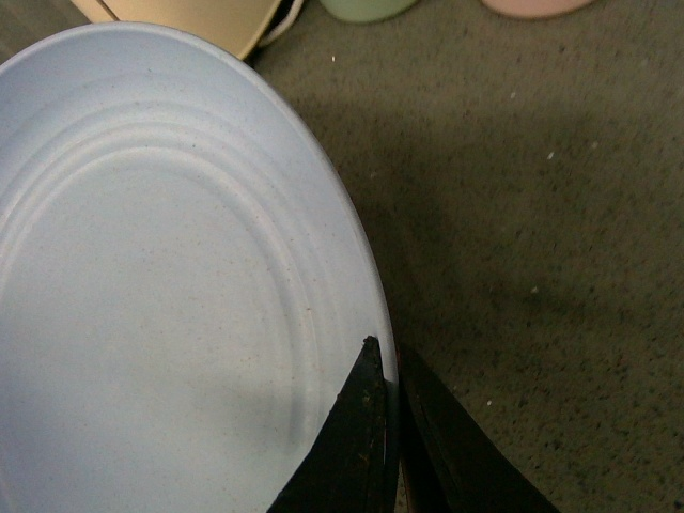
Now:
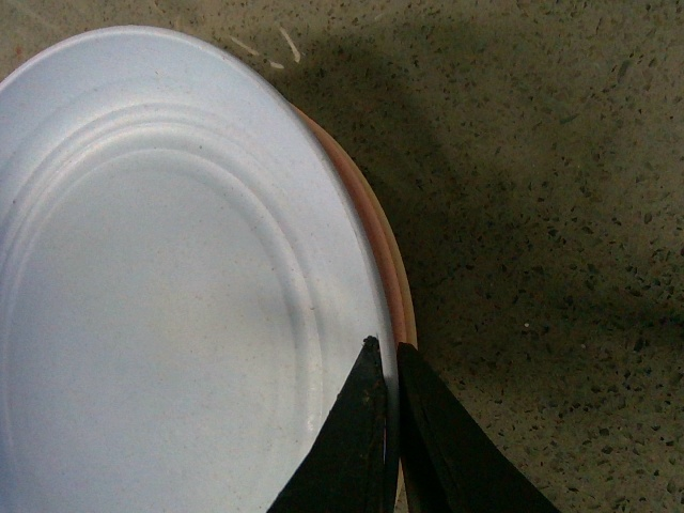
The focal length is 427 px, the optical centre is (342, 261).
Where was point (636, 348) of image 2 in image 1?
[519, 408]
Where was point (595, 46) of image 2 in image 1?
[501, 218]
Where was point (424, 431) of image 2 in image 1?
on the gripper
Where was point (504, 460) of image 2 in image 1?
on the gripper
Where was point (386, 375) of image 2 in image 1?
on the gripper
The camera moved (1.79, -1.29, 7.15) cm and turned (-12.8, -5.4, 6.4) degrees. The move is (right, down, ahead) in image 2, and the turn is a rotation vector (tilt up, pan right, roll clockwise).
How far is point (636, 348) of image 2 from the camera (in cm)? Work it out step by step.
In image 1: (519, 408)
Lens distortion: small
With the camera's turn undone = (519, 408) rotated by (12.8, 5.4, -6.4) degrees = (569, 289)
Parallax in x = 569 − 636 = -67 px
Pixels from centre = 569 − 342 = 227 px
Depth = (focal length × move right − pixels from centre × move ahead) / parallax = (427 × 1.79 − 227 × 7.15) / (-67) = (764.33 − 1623.05) / (-67) = -858.72 / (-67) = 12.8 cm
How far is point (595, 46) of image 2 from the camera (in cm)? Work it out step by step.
In image 1: (501, 218)
Lens distortion: small
With the camera's turn undone = (501, 218) rotated by (12.8, 5.4, -6.4) degrees = (547, 92)
Parallax in x = 547 − 595 = -48 px
Pixels from centre = 547 − 342 = 205 px
Depth = (focal length × move right − pixels from centre × move ahead) / parallax = (427 × 1.79 − 205 × 7.15) / (-48) = (764.33 − 1465.75) / (-48) = -701.42 / (-48) = 14.6 cm
